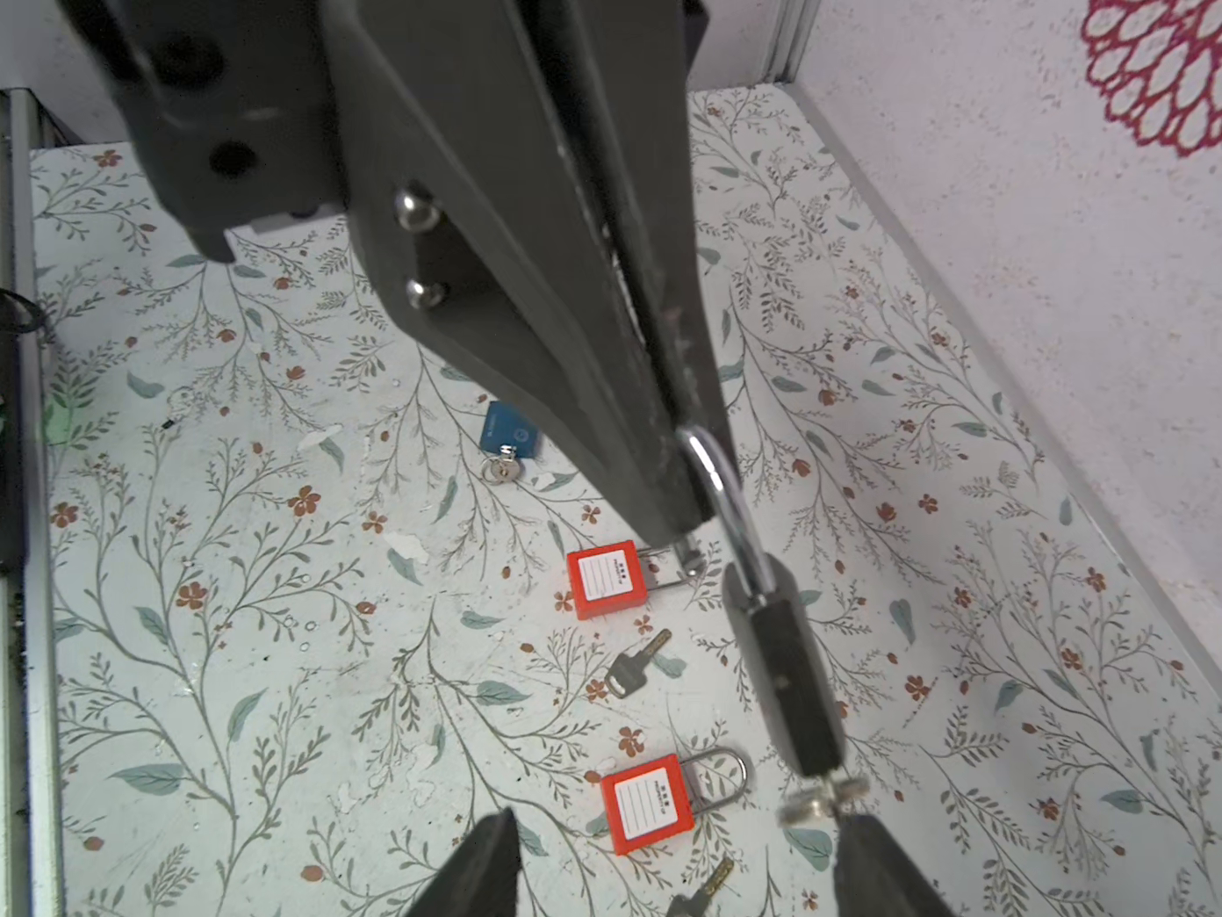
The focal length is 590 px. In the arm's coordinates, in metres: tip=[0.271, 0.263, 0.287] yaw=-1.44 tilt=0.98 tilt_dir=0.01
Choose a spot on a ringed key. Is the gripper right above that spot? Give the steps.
Ringed key: pixel (696, 912)
Spot straight below the gripper: (590, 853)
Offset right in the image ≈ 0.060 m
Offset up in the image ≈ -0.027 m
Image right, in the arm's axes = (cos(yaw), sin(yaw)) = (cos(-1.44), sin(-1.44)) = (0.130, -0.991)
Image up, in the arm's axes = (-sin(yaw), cos(yaw)) = (0.991, 0.130)
Move = offset right · image right + offset up · image up = 0.060 · (0.130, -0.991) + (-0.027) · (0.991, 0.130) = (-0.019, -0.063) m
Goal = tip + move = (0.271, 0.263) + (-0.019, -0.063) = (0.252, 0.200) m
Distance to move = √((-0.019)² + (-0.063)²) = 0.066 m
Lined up (within 0.02 m)? 0.066 ≥ 0.02, so no
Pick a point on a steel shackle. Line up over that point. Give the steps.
Steel shackle: pixel (715, 484)
Spot straight below the gripper: (590, 853)
Offset right in the image ≈ 0.001 m
Offset up in the image ≈ 0.046 m
Image right, in the arm's axes = (cos(yaw), sin(yaw)) = (cos(-1.44), sin(-1.44)) = (0.130, -0.991)
Image up, in the arm's axes = (-sin(yaw), cos(yaw)) = (0.991, 0.130)
Move = offset right · image right + offset up · image up = 0.001 · (0.130, -0.991) + 0.046 · (0.991, 0.130) = (0.046, 0.005) m
Goal = tip + move = (0.271, 0.263) + (0.046, 0.005) = (0.317, 0.268) m
Distance to move = √(0.046² + 0.005²) = 0.046 m
Lined up before moving (within 0.02 m)? 0.046 ≥ 0.02, so no
